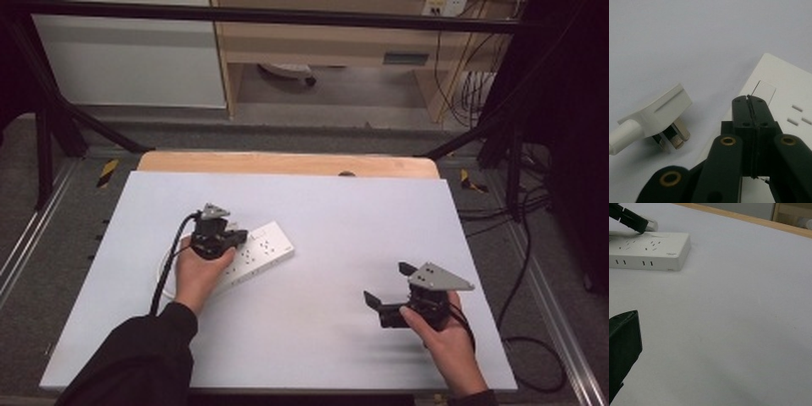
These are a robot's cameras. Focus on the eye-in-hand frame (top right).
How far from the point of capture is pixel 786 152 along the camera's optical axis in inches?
2.42

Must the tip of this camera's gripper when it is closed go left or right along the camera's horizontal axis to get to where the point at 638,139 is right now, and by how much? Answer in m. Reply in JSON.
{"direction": "left", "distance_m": 0.060}

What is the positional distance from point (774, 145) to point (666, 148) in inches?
3.17

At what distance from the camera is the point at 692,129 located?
138 mm

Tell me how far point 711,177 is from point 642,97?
0.113 m

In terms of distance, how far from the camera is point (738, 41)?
0.197 meters

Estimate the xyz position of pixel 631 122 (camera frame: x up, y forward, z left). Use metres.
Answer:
(-0.011, 0.101, 0.041)

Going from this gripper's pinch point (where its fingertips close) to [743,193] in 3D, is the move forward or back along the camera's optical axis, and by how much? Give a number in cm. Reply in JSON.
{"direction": "back", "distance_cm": 3.0}

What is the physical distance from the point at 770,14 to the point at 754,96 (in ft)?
0.532

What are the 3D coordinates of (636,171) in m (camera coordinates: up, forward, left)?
(-0.044, 0.120, 0.046)

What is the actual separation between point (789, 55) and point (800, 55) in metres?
0.014

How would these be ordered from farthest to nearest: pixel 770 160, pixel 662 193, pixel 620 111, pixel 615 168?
pixel 620 111 > pixel 615 168 > pixel 770 160 > pixel 662 193

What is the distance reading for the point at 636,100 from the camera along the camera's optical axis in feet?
0.484

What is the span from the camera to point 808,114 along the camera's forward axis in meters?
0.124

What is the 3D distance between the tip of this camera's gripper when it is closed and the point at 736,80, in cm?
6.1

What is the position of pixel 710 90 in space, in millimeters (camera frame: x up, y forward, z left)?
(10, 158, 0)

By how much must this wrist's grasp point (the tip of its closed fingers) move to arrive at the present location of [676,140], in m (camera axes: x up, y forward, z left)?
(-0.017, 0.003, 0.042)

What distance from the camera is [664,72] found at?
16.5 centimetres

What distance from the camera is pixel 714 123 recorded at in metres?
0.142

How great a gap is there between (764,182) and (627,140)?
7.2 centimetres

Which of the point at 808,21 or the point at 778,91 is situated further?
the point at 808,21

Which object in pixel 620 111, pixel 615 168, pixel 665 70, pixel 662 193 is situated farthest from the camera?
pixel 665 70

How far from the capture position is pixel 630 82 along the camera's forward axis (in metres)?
0.156

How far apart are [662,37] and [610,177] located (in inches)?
5.16

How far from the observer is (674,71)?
0.166m

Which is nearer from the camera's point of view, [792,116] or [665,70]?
[792,116]

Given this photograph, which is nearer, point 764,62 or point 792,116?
point 792,116
